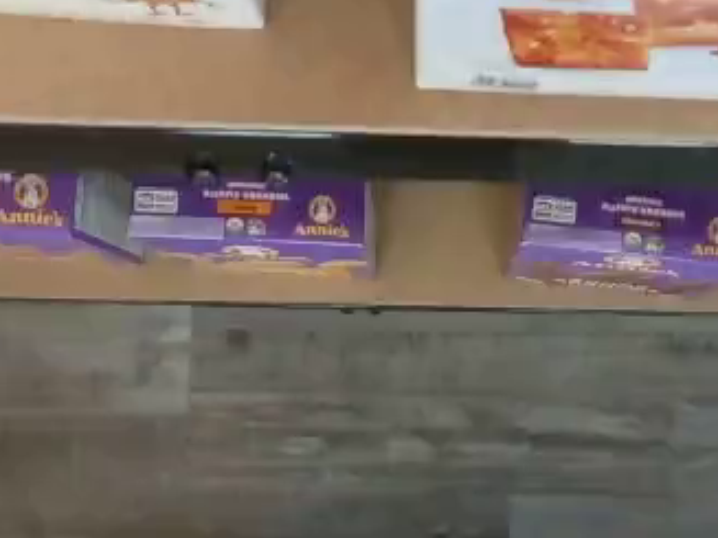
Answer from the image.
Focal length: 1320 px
**the depth at the shelf board seen at column 339, row 84? Report lengths in mm.**
about 312 millimetres

**Does the spot at column 9, row 51 appear closer to the camera than the spot at column 337, row 277 in this picture?**
yes

**Depth to the spot at column 407, row 317, please. Report lengths in mm.**
about 1020 millimetres

**For this image, determine the depth of the spot at column 593, row 405. Report lengths in mm.**
about 1005 millimetres

**What's the camera's distance to the spot at column 547, row 108? Report lengths in mm.**
about 309 millimetres

**Is distance camera to the spot at column 400, row 273 smaller than 400 millimetres?**
no

**distance from camera to the spot at column 301, row 231? Report lengths in mm.**
about 762 millimetres

